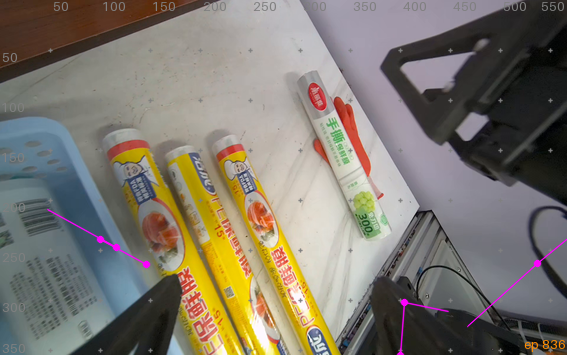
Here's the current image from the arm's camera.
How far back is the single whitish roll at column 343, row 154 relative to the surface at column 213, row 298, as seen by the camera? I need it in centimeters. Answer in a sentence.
Taking the surface at column 213, row 298 as the reference, the single whitish roll at column 343, row 154 is farther away by 14.6 cm.
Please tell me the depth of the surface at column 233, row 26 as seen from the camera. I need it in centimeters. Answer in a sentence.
The picture puts the surface at column 233, row 26 at a depth of 37.8 cm.
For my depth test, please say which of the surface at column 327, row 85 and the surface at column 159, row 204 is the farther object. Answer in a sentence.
Out of the surface at column 327, row 85 and the surface at column 159, row 204, the one further from the camera is the surface at column 327, row 85.
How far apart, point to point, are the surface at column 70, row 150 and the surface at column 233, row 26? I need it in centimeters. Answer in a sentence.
The surface at column 233, row 26 lies at a distance from the surface at column 70, row 150 of about 34.3 cm.
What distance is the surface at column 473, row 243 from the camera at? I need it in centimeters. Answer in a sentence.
From where the picture was taken, the surface at column 473, row 243 is about 47.2 cm away.
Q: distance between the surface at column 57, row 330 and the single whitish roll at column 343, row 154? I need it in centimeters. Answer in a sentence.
The estimated distance from the single whitish roll at column 343, row 154 to the surface at column 57, row 330 is 37.1 cm.
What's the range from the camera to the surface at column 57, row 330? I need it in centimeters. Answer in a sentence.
The distance between the lens and the surface at column 57, row 330 is 14.6 cm.
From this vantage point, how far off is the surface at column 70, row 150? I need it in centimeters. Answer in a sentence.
The camera sees the surface at column 70, row 150 at a depth of 14.8 cm.
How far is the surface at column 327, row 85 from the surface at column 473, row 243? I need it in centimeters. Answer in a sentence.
The surface at column 327, row 85 and the surface at column 473, row 243 are 49.3 cm apart.
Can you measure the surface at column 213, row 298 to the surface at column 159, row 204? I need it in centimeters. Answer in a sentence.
Taking depth into account, the surface at column 213, row 298 and the surface at column 159, row 204 are 10.6 cm apart.
